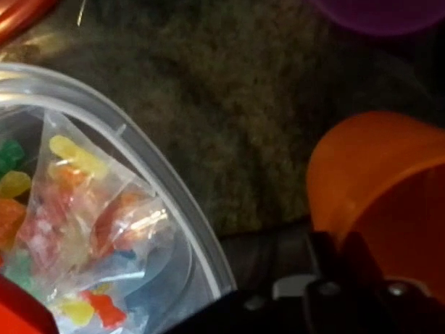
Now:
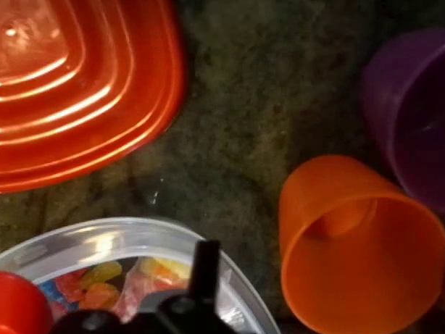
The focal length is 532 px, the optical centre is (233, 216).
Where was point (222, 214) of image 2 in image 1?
[142, 107]
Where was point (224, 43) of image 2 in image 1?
out of view
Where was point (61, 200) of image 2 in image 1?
out of view
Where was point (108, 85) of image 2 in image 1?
out of view
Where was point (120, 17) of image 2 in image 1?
out of view
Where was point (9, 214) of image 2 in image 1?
out of view
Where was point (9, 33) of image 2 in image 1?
out of view
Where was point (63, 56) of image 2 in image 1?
out of view
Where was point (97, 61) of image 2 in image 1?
out of view
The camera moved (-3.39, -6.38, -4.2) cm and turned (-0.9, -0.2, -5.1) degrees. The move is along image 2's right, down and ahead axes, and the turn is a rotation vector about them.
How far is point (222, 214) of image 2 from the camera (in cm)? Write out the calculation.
Match in image 1: (142, 107)
Lens distortion: small
Without the rotation = (142, 107) rotated by (0.9, 0.2, 5.1) degrees = (154, 91)
Shift in y = 91 - 214 = -123 px
Pixels from centre = 91 - 216 = -125 px
Depth = (focal length * move down - pixels from centre * move ahead) / shift = (532 * (-6.38) - (-125) * (-4.2)) / (-123) = (-3394.16 - 525) / (-123) = -3919.16 / (-123) = 31.9 cm
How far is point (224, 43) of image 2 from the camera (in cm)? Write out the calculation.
Match in image 1: out of view, so can't triangulate
Estimated depth: about 27.3 cm
